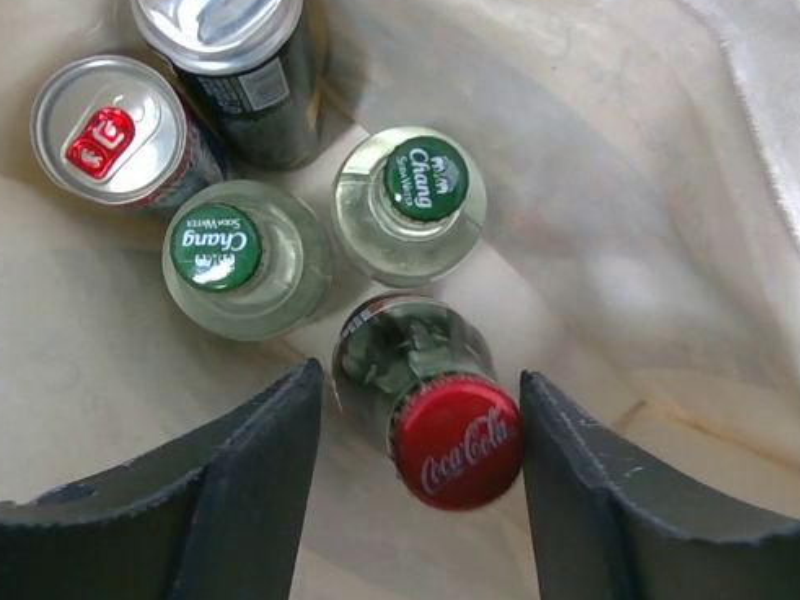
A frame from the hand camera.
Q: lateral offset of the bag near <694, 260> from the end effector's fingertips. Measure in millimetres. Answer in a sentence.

Compared with the fingertips, the bag sits off to the side by 98 millimeters to the right.

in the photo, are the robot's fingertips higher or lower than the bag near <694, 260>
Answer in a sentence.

The robot's fingertips are lower in the photo.

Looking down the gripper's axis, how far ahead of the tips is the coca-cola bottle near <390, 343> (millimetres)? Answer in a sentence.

Along the tool axis, the coca-cola bottle near <390, 343> sits beyond the tool tip by 32 millimeters.

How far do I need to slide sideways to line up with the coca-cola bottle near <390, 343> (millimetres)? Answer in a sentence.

With respect to the gripper tips, the lateral displacement of the coca-cola bottle near <390, 343> is 11 millimeters to the left.

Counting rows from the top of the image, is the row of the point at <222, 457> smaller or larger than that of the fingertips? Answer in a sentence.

The row number is larger for the point at <222, 457>.

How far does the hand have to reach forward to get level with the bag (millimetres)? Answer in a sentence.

Projected onto the approach axis, the distance from the fingertips to the bag comes to 83 millimeters.

